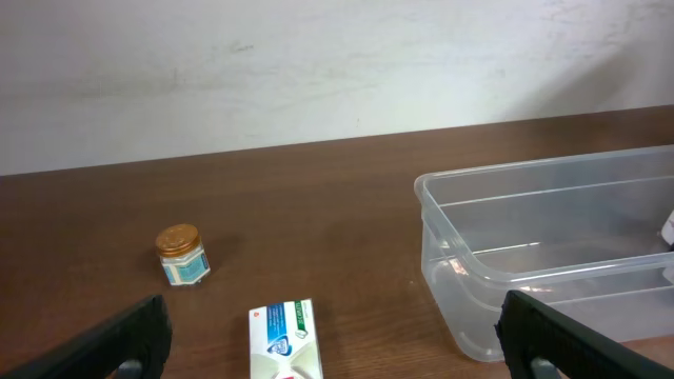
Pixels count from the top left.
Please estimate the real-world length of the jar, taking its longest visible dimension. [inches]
Estimated 2.3 inches.
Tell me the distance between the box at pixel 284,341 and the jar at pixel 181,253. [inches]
They're about 5.4 inches apart.
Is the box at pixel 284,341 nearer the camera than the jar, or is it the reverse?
The box is nearer the lens.
